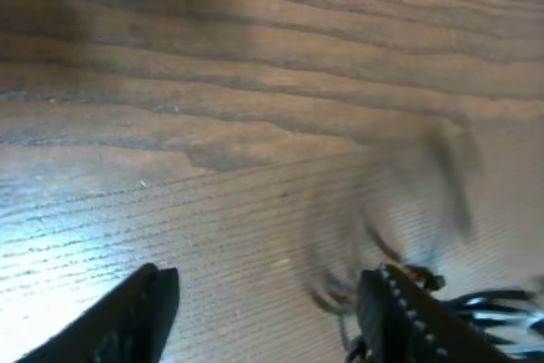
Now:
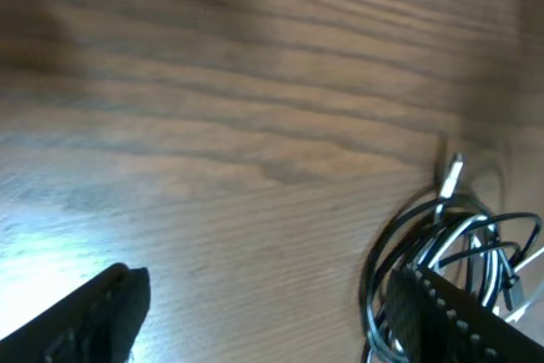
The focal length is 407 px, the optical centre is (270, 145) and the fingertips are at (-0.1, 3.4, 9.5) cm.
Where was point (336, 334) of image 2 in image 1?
[295, 330]
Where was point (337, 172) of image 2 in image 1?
[281, 156]
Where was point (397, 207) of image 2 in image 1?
[358, 191]
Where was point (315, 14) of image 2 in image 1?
out of view
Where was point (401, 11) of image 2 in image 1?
out of view
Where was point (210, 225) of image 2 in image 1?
[131, 219]
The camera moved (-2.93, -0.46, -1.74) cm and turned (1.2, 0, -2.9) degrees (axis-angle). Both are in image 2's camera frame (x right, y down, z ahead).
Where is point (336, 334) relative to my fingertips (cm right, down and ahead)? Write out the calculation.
In image 1: (295, 330)
Lens distortion: small
With the camera's turn undone = (295, 330) rotated by (-1.2, 0, 2.9) degrees = (286, 341)
Disparity in x = 286 − 336 = -50 px
Pixels from centre = 286 − 270 = 16 px
Depth = (focal length × move right − pixels from centre × move ahead) / disparity = (407 × (-2.93) − 16 × (-1.74)) / (-50) = (-1192.51 − (-27.84)) / (-50) = -1164.67 / (-50) = 23.3 cm
Right of the camera = (x − centre x) × depth / focal length = (336 − 270) × 23.3 / 407 = 3.8 cm
Down from the camera = (y − centre y) × depth / focal length = (334 − 145) × 23.3 / 407 = 10.8 cm
From the fingertips = (right, down, depth) − fingertips = (3.8, 10.8, 23.3) − (-0.1, 3.4, 9.5) = (3.9, 7.4, 13.8) cm
Would closing now pinch that exact spot? no
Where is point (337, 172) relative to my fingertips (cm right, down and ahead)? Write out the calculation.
In image 1: (281, 156)
Lens distortion: small
With the camera's turn undone = (281, 156) rotated by (-1.2, 0, 2.9) degrees = (280, 165)
Disparity in x = 280 − 337 = -57 px
Pixels from centre = 280 − 270 = 10 px
Depth = (focal length × move right − pixels from centre × move ahead) / disparity = (407 × (-2.93) − 10 × (-1.74)) / (-57) = (-1192.51 − (-17.4)) / (-57) = -1175.11 / (-57) = 20.6 cm
Right of the camera = (x − centre x) × depth / focal length = (337 − 270) × 20.6 / 407 = 3.4 cm
Down from the camera = (y − centre y) × depth / focal length = (172 − 145) × 20.6 / 407 = 1.4 cm
From the fingertips = (right, down, depth) − fingertips = (3.4, 1.4, 20.6) − (-0.1, 3.4, 9.5) = (3.5, -2.0, 11.1) cm
Would closing now pinch that exact spot? no
